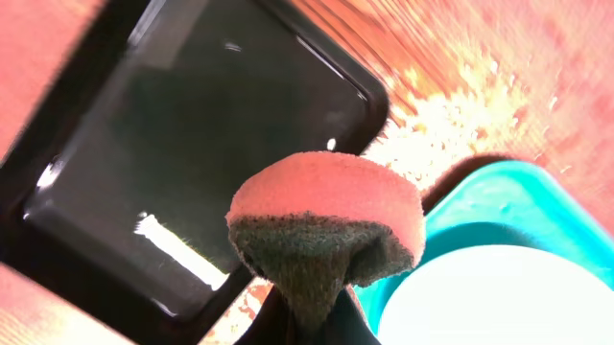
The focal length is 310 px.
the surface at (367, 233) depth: 0.07 m
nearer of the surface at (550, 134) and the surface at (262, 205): the surface at (262, 205)
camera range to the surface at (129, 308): 0.26 m
